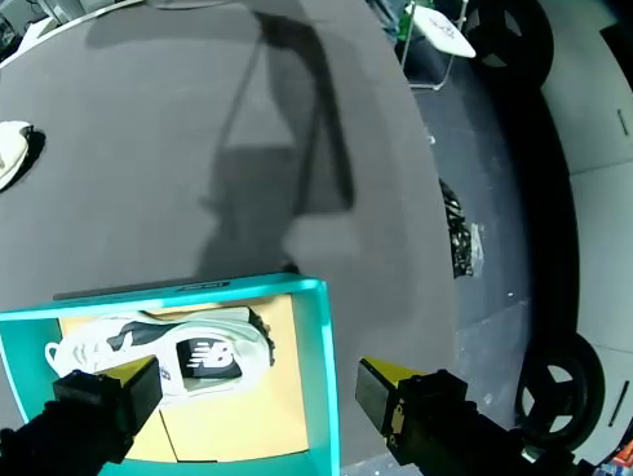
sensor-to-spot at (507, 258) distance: 59.9 inches
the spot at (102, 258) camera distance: 11.4 inches
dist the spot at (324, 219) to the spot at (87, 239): 13.5 inches
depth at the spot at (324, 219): 14.9 inches
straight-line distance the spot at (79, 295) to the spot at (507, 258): 81.1 inches
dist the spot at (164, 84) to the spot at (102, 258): 11.1 inches
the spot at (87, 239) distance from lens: 11.2 inches
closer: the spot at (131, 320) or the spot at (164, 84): the spot at (131, 320)
